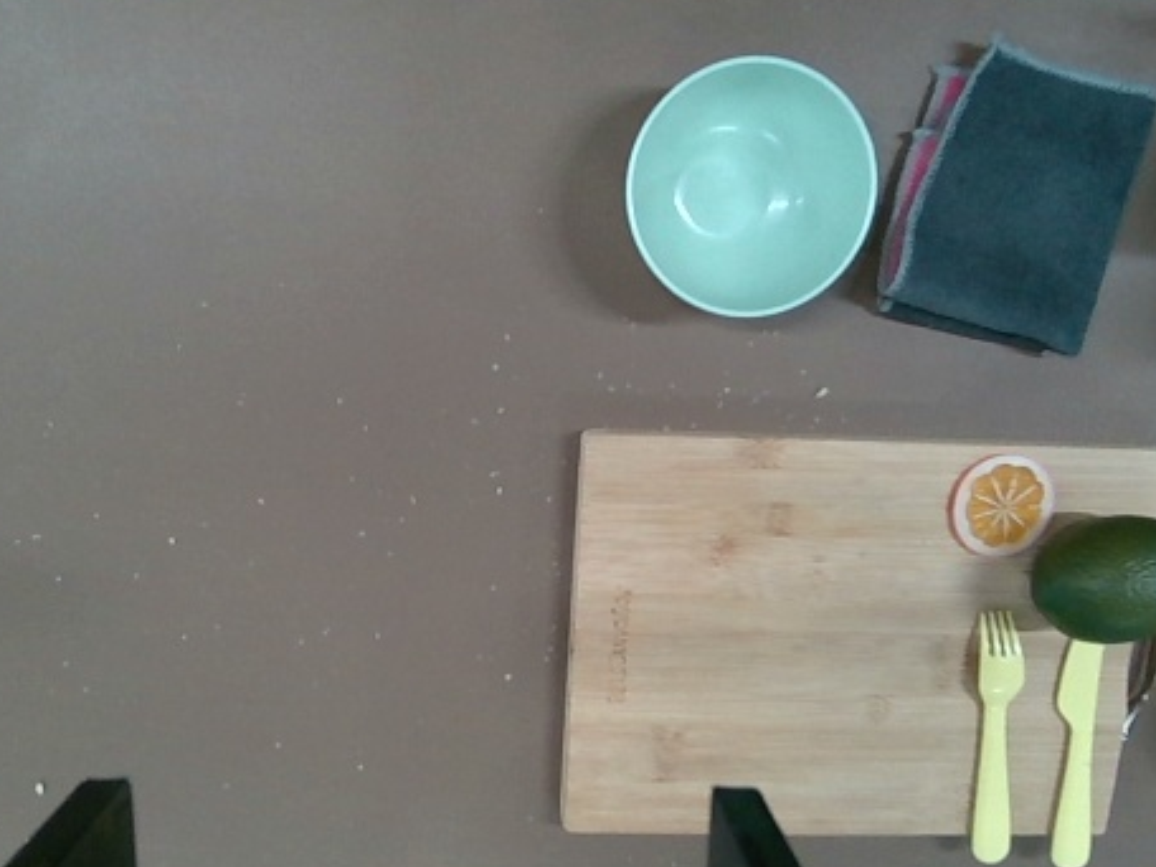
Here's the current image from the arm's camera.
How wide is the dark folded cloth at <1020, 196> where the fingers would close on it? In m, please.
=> About 0.120 meters, judging by the image.
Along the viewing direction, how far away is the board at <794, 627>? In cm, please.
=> Maybe 54.7 centimeters.
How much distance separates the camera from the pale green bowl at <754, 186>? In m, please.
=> Close to 0.497 meters.
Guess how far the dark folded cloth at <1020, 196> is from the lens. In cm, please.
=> That's 49.9 centimeters.
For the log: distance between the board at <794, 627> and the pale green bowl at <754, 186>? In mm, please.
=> Just about 241 millimeters.
